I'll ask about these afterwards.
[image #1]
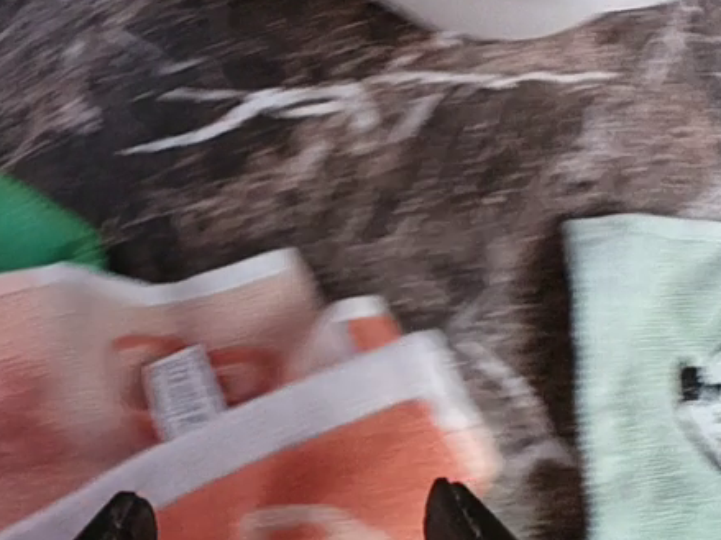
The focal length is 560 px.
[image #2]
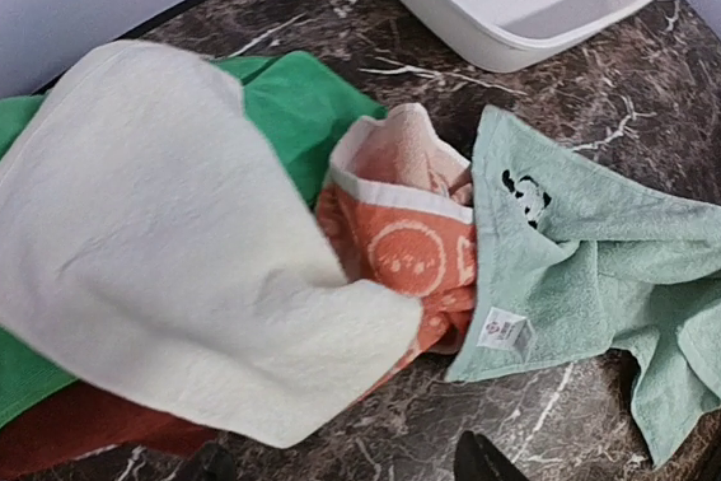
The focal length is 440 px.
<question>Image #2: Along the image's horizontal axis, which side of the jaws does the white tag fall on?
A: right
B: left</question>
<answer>A: right</answer>
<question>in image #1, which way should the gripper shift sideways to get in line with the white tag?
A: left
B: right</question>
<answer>A: left</answer>
